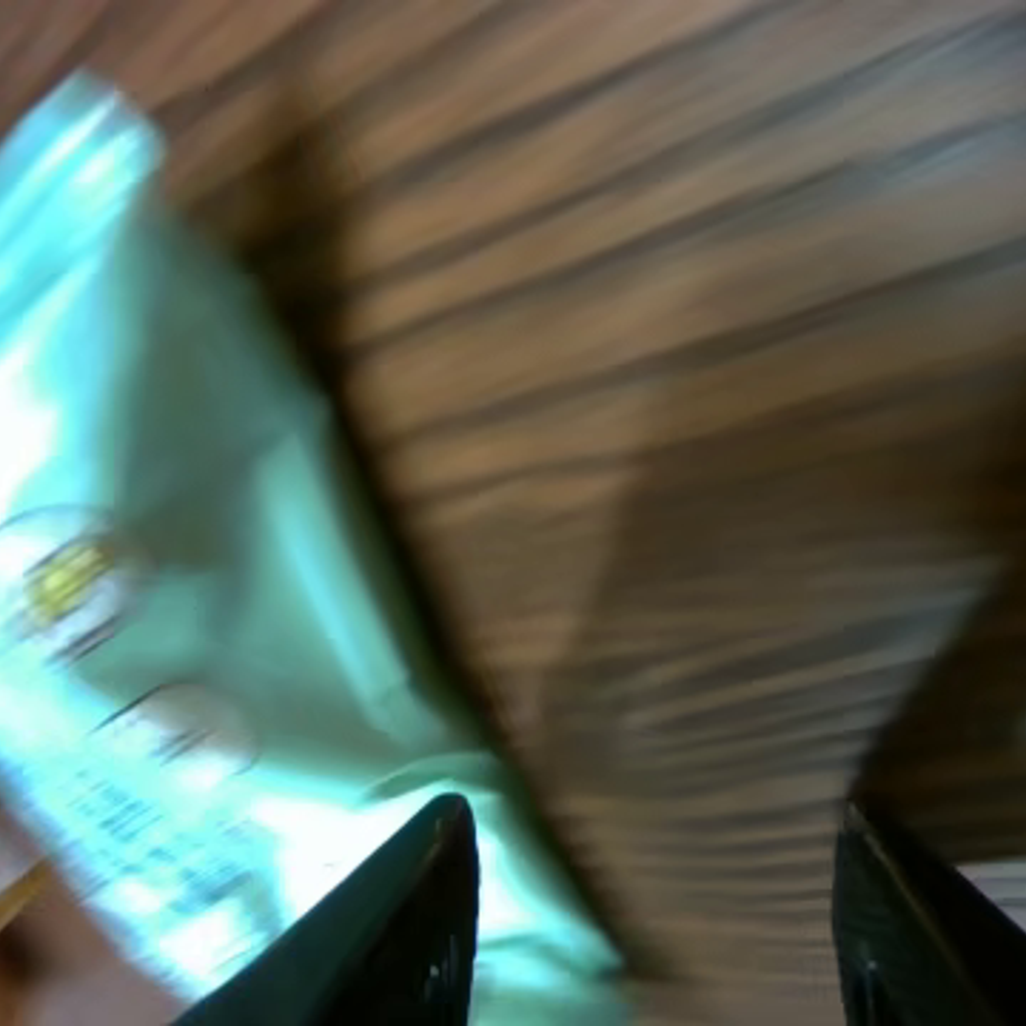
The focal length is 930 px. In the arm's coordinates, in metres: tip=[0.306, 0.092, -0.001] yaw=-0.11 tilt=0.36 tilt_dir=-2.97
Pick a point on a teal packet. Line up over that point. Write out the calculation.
Teal packet: at (49, 480)
Where the gripper would land: (681, 782)
Offset right in the image ≈ -0.062 m
Offset up in the image ≈ 0.034 m
Image right, in the arm's axes = (cos(yaw), sin(yaw)) = (cos(-0.11), sin(-0.11)) = (0.994, -0.110)
Image up, in the arm's axes = (-sin(yaw), cos(yaw)) = (0.110, 0.994)
Move = offset right · image right + offset up · image up = -0.062 · (0.994, -0.110) + 0.034 · (0.110, 0.994) = (-0.058, 0.041) m
Target = tip + move = (0.306, 0.092) + (-0.058, 0.041) = (0.248, 0.133) m
Length of the move = √((-0.058)² + 0.041²) = 0.071 m
Lined up before the move (within 0.02 m)? 0.071 ≥ 0.02, so no
